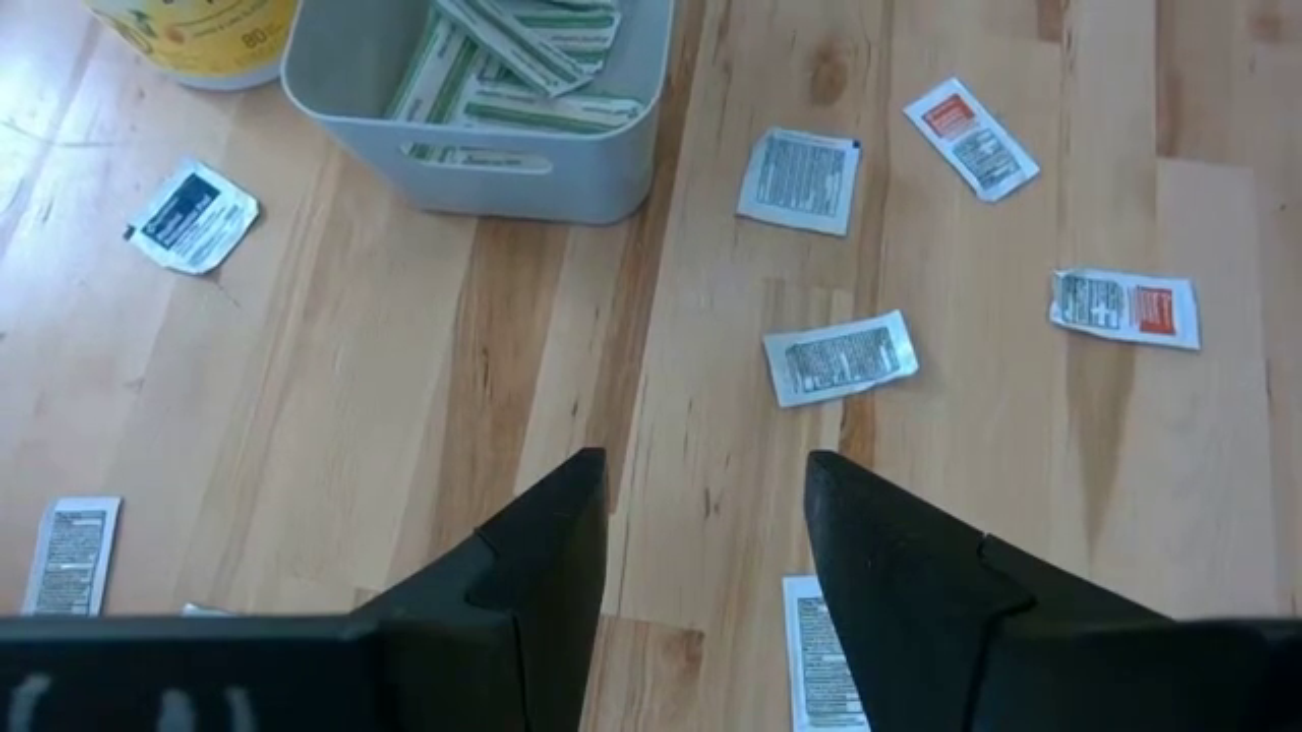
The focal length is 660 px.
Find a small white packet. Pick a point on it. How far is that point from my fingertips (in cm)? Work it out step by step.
Where the fingertips would meet: at (717, 485), depth ≈ 11.0 cm
Small white packet: at (951, 118), depth ≈ 31.2 cm
Ahead = object depth - fingertip depth = 31.2 - 11.0 = 20.2 cm
Right of the fingertips ≈ 13.1 cm
Down from the fingertips ≈ -13.9 cm
Total distance = sqrt(ahead^2 + right^2 + down^2) = sqrt(20.2^2 + 13.1^2 + (-13.9)^2) = 27.8 cm
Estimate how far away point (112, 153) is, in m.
0.324
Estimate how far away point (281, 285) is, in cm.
30.4
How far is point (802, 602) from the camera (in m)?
0.262
